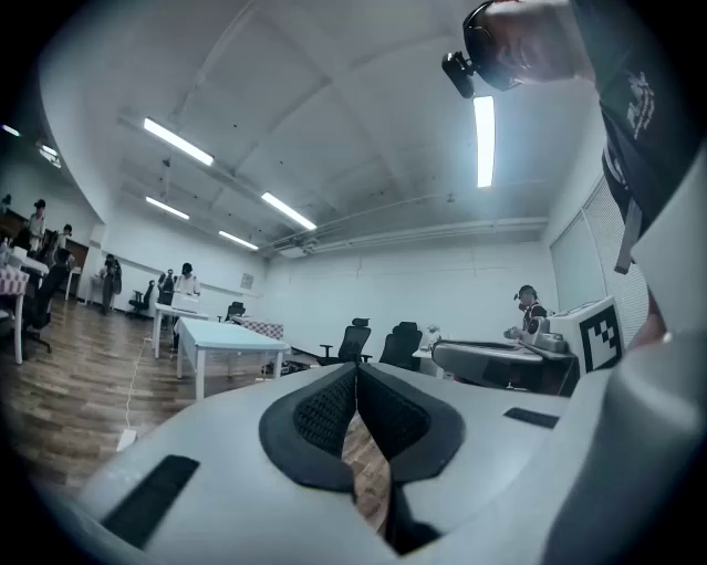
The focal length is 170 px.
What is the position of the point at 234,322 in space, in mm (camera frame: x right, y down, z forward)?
(-2788, 936, 3351)

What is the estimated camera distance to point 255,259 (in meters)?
5.783

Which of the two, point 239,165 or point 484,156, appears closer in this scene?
point 484,156

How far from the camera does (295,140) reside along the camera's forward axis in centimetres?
218.1

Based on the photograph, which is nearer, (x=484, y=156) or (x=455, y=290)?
(x=484, y=156)

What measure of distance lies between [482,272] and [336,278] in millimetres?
3224

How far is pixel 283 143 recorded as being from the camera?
219.5cm

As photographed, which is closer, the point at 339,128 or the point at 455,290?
the point at 339,128

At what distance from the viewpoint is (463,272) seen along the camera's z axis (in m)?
2.701

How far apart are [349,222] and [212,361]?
160.21 inches

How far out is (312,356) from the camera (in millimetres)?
3960

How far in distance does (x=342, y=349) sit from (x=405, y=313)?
1.371 m

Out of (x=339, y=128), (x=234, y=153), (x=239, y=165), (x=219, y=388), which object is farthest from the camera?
(x=239, y=165)

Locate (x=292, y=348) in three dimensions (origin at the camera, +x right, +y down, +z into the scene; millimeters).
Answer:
(-1749, 1914, 4445)

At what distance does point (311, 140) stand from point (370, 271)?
2.824 meters

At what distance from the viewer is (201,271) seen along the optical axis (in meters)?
4.149

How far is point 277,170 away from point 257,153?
52.5 centimetres

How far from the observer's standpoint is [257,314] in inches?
229.08

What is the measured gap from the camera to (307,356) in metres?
3.903

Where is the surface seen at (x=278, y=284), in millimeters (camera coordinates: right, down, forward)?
(-2647, 81, 5557)

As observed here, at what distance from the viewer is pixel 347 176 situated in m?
2.928

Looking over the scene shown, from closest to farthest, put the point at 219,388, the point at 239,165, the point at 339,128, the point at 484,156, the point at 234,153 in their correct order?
the point at 484,156 < the point at 219,388 < the point at 339,128 < the point at 234,153 < the point at 239,165

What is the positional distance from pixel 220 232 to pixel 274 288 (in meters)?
2.560
